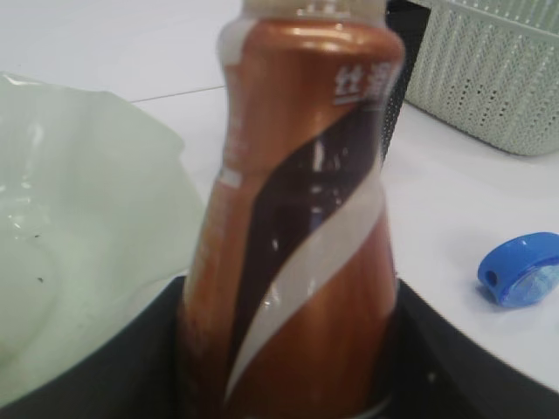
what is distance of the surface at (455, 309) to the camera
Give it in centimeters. It's roughly 20 cm from the lens.
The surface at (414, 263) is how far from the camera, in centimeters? That's 22 cm.
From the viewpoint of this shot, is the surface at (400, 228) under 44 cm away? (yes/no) yes
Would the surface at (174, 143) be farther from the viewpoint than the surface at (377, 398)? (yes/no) yes
